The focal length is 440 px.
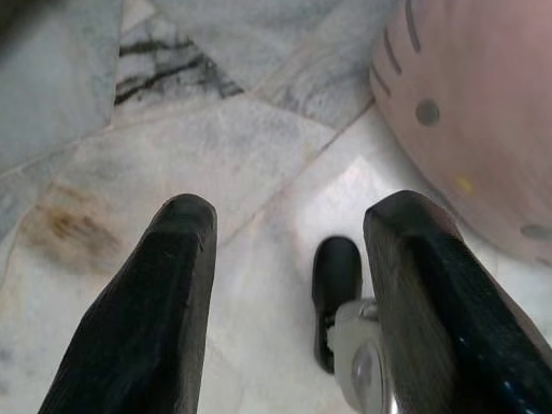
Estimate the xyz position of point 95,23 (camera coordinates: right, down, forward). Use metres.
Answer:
(-0.288, -0.292, 0.671)

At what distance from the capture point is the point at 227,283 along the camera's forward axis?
2.131ft

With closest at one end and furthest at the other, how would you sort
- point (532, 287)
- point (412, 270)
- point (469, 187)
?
point (412, 270) → point (469, 187) → point (532, 287)

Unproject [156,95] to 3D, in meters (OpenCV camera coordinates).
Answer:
(-0.185, -0.173, 0.664)

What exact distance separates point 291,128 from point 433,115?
0.715 ft

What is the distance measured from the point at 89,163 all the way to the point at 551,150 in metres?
0.600

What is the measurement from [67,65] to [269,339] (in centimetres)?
52.6

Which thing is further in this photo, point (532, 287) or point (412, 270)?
point (532, 287)

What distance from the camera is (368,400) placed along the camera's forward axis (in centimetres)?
32.4

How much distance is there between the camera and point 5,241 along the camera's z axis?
0.660 meters

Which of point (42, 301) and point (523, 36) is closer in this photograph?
point (523, 36)

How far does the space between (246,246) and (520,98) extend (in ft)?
1.298

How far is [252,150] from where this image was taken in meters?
0.656

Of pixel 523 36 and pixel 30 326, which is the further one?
pixel 30 326

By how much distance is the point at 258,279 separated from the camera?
0.649 metres

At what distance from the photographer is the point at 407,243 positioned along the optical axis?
3.04 inches

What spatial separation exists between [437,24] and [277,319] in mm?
437

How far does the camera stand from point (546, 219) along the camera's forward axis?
493 mm

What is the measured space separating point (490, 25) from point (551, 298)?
0.426 m

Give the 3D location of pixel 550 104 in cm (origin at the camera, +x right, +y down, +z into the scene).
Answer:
(25.1, -9.4, 40.4)

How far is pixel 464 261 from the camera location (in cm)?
7.0

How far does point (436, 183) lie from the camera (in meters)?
0.593

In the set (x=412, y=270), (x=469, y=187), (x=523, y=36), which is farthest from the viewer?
(x=469, y=187)
